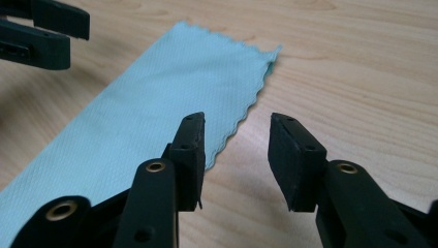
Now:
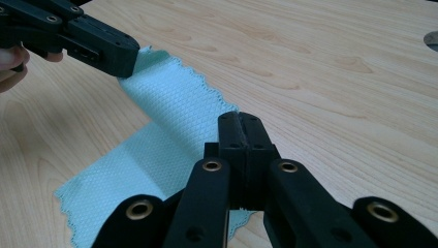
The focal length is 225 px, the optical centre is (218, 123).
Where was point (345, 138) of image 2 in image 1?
[305, 83]
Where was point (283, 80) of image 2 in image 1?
[238, 32]
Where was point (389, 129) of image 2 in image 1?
[354, 66]
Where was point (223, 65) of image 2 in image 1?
[174, 27]
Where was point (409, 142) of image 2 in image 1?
[375, 76]
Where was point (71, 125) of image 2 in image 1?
[15, 116]
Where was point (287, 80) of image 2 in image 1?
[242, 31]
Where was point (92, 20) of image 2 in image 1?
moved
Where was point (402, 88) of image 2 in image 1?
[368, 19]
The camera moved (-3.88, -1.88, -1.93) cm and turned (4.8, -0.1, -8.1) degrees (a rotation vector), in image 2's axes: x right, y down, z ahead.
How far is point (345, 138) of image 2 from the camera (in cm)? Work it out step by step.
In image 1: (305, 83)
Lens distortion: small
With the camera's turn undone = (305, 83) rotated by (-4.8, 0.1, 8.1) degrees = (308, 115)
Parallax in x = 308 - 345 = -37 px
Pixels from centre = 308 - 218 = 90 px
Depth = (focal length * move right - pixels from centre * move ahead) / parallax = (225 * (-3.88) - 90 * (-1.93)) / (-37) = (-873 - (-173.7)) / (-37) = -699.3 / (-37) = 18.9 cm
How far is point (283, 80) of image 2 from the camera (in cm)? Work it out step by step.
In image 1: (238, 32)
Lens distortion: small
With the camera's turn undone = (238, 32) rotated by (-4.8, 0.1, 8.1) degrees = (249, 57)
Parallax in x = 249 - 283 = -34 px
Pixels from centre = 249 - 218 = 31 px
Depth = (focal length * move right - pixels from centre * move ahead) / parallax = (225 * (-3.88) - 31 * (-1.93)) / (-34) = (-873 - (-59.83)) / (-34) = -813.17 / (-34) = 23.9 cm
